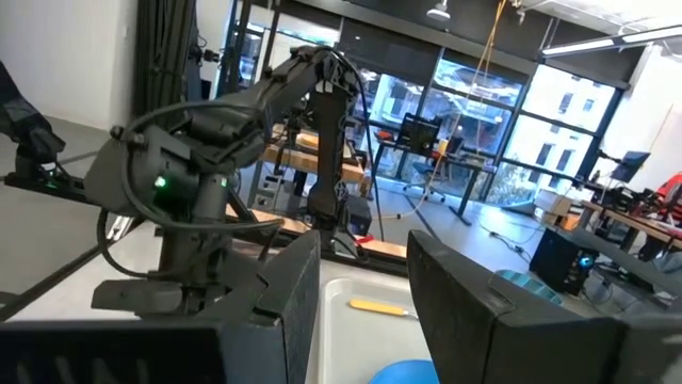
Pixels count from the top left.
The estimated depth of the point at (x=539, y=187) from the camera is 4.802 m.
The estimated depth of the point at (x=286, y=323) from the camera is 0.063 m.
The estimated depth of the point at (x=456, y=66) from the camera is 4.358 m.
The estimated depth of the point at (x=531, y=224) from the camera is 4.738 m.
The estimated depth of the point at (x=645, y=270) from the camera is 2.726 m.
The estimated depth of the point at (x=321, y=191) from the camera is 0.703 m.
